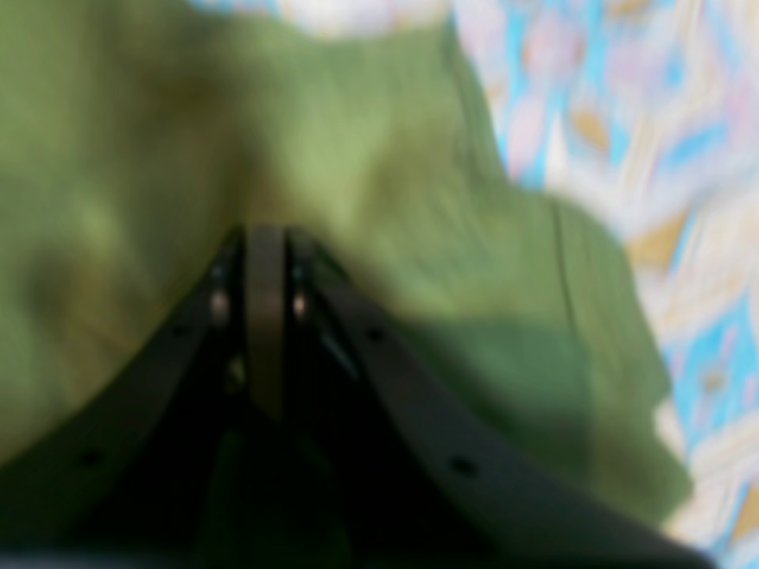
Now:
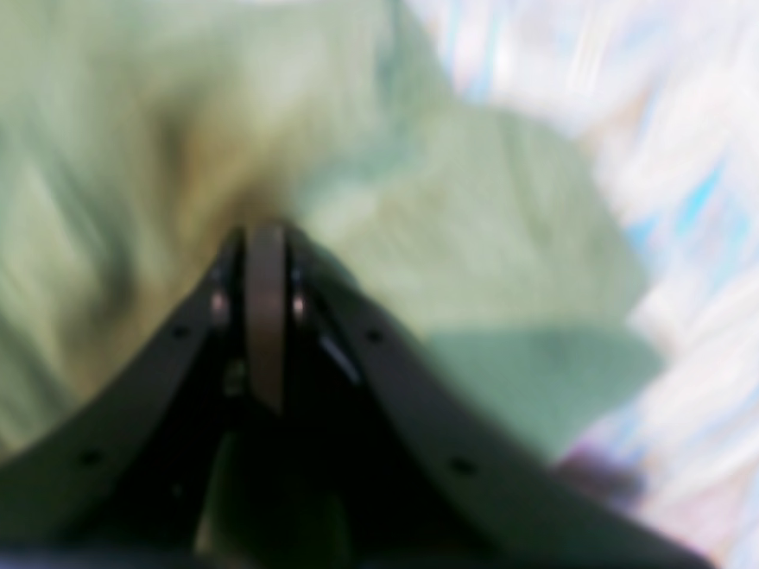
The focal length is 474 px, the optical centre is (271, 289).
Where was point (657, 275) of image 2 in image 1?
[678, 386]
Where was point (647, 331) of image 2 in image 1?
[663, 438]
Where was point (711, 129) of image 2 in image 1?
[742, 253]
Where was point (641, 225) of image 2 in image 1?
[668, 338]
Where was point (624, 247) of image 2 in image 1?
[651, 357]
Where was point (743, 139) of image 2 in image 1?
out of view
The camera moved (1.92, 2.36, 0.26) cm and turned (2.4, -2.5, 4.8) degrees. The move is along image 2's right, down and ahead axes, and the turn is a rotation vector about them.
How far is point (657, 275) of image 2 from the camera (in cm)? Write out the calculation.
Same point in image 1: (678, 386)
Lens distortion: small
Without the rotation = (678, 386) rotated by (-2.4, 2.5, -4.8) degrees = (727, 374)
Disparity in y = 374 - 275 = 99 px
Pixels from centre = 374 - 289 = 85 px
Depth = (focal length × move down - pixels from centre × move ahead) / disparity = (474 × 2.36 - 85 × 0.26) / 99 = (1118.64 - 22.1) / 99 = 1096.54 / 99 = 11.1 cm
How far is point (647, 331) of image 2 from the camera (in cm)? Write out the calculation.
Same point in image 1: (663, 438)
Lens distortion: small
Without the rotation = (663, 438) rotated by (-2.4, 2.5, -4.8) degrees = (717, 430)
Disparity in y = 430 - 331 = 99 px
Pixels from centre = 430 - 289 = 141 px
Depth = (focal length × move down - pixels from centre × move ahead) / disparity = (474 × 2.36 - 141 × 0.26) / 99 = (1118.64 - 36.66) / 99 = 1081.98 / 99 = 10.9 cm
